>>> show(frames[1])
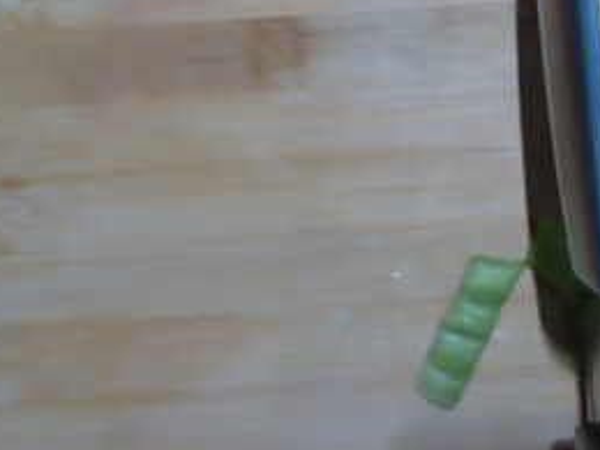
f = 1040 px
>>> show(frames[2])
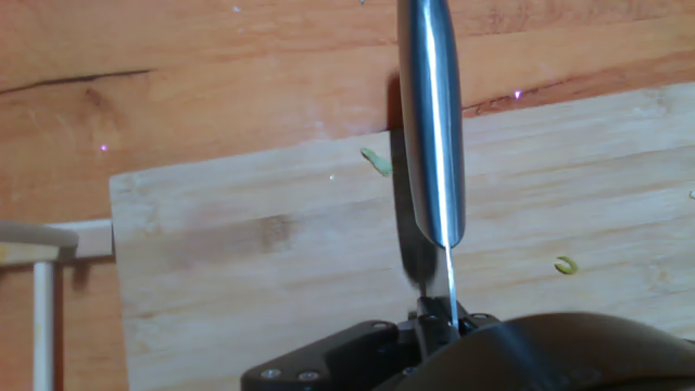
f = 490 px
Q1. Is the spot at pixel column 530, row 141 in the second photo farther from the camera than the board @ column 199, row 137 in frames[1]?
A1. No

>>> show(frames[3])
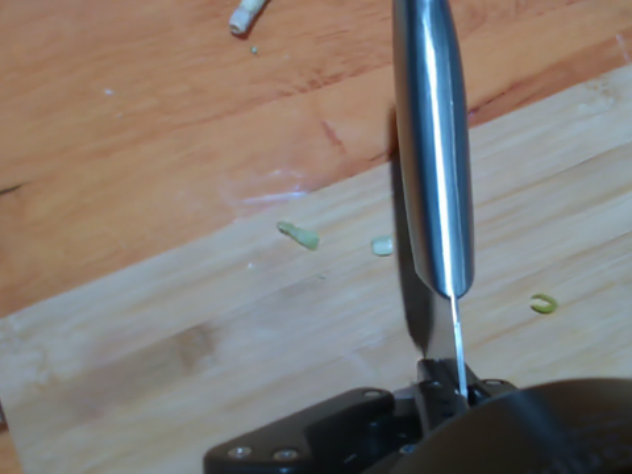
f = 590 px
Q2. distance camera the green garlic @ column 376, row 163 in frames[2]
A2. 21.5cm

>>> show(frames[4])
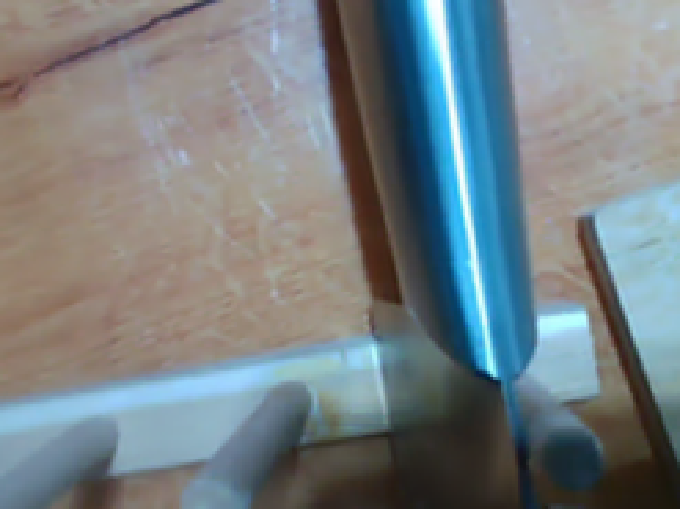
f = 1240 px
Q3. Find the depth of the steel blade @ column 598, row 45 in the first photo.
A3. 17.2cm

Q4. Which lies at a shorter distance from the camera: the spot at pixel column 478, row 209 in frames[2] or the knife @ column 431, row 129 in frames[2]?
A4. The knife @ column 431, row 129 in frames[2]

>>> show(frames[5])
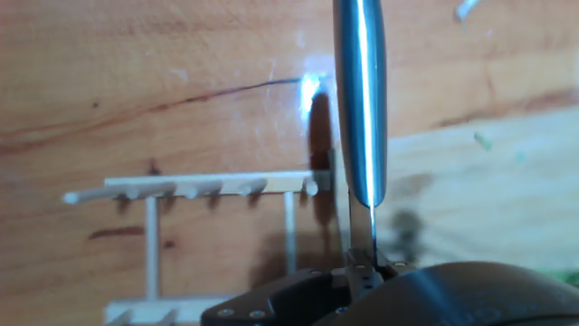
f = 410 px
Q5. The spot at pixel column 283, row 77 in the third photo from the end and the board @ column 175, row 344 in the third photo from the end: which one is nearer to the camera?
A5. The board @ column 175, row 344 in the third photo from the end

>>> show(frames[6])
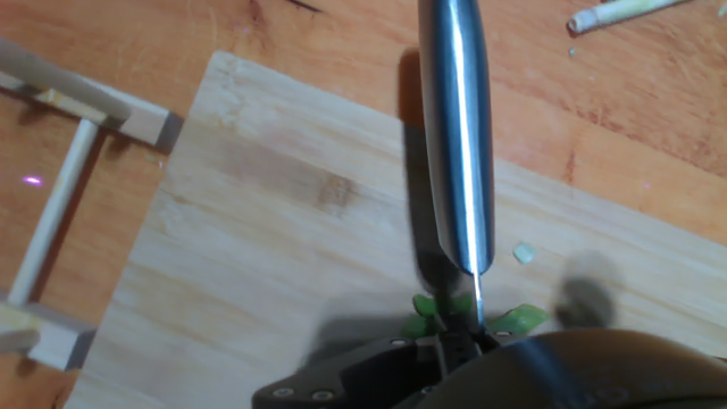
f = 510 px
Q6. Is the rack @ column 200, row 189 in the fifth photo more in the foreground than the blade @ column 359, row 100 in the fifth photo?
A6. No

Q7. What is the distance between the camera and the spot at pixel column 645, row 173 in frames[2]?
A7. 22.0cm

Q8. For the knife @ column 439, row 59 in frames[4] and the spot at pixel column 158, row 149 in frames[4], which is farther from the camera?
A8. The spot at pixel column 158, row 149 in frames[4]

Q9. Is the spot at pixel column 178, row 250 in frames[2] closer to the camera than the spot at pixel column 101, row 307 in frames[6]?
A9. Yes

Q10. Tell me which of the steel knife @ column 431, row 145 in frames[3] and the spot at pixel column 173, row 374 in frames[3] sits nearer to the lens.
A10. The steel knife @ column 431, row 145 in frames[3]

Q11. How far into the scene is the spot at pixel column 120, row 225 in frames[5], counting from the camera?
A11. 40.2cm

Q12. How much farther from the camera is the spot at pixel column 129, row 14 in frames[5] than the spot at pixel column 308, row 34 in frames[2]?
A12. 15.2cm

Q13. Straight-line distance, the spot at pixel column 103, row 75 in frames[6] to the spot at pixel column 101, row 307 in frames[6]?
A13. 12.2cm

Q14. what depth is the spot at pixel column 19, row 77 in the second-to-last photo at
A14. 40.4cm

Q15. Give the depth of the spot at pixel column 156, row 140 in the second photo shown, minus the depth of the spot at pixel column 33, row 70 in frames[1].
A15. -4.4cm

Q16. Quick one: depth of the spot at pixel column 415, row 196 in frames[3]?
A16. 18.3cm

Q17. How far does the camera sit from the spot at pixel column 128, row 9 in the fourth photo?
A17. 27.9cm

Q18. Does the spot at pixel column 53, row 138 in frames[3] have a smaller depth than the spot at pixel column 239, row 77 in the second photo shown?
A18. No

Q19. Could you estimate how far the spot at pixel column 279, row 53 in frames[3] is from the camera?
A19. 31.0cm

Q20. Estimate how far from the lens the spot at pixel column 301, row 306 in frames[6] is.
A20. 24.5cm

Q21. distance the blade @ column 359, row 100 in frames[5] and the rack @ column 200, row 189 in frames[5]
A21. 25.4cm

